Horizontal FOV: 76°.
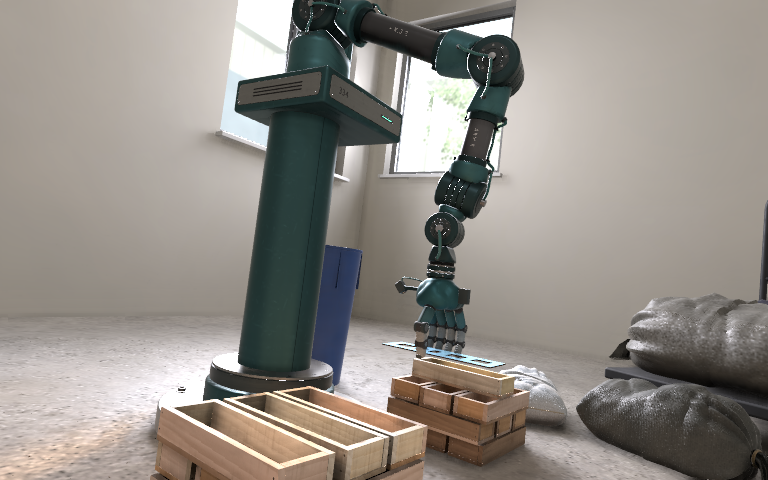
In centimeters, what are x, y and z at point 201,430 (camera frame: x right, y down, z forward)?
(-21.7, 22.7, 58.2)

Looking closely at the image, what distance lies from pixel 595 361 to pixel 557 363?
1.457ft

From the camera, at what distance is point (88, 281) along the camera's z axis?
241.9 centimetres

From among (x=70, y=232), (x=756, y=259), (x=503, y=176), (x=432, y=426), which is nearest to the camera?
(x=432, y=426)

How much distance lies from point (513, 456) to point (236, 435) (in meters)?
0.72

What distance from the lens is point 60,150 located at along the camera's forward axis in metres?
2.28

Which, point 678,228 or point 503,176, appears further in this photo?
point 503,176

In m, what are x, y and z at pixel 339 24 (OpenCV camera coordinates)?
(-0.103, -0.500, 1.133)

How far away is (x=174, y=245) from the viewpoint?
2801mm

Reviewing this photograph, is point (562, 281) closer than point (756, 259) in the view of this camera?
No

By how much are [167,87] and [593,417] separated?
102.61 inches

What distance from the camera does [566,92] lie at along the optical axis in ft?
11.38

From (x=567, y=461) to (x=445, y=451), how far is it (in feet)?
0.96

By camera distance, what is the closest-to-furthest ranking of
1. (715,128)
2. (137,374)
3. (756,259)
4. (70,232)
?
(137,374), (70,232), (756,259), (715,128)

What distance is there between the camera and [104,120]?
7.996 feet

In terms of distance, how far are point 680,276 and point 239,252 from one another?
2755mm

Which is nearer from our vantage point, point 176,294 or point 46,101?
point 46,101

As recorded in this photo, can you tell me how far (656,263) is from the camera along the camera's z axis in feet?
9.96

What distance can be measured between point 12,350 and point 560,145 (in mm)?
3240

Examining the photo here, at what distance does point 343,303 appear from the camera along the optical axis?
1579mm

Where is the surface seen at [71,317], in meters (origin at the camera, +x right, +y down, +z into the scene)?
(-1.501, 0.372, 2.347)

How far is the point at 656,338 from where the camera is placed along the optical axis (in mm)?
1499

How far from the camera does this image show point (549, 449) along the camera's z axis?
1202 millimetres
